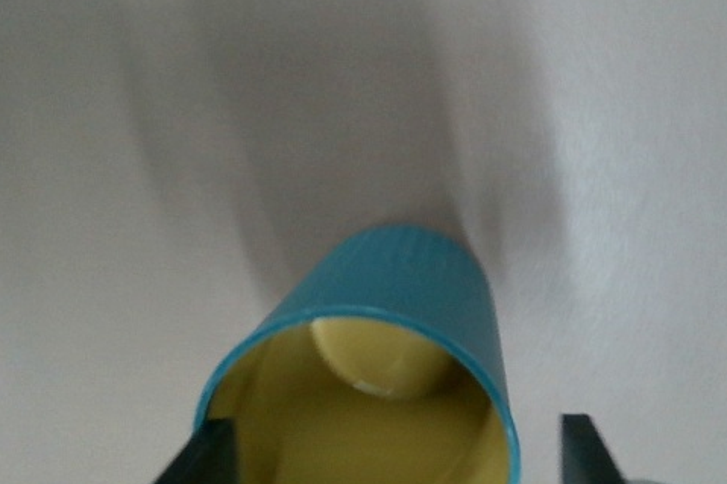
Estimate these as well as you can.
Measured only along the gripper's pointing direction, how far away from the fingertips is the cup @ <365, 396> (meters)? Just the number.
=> 0.053
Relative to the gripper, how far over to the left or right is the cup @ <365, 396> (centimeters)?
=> 1.6 left
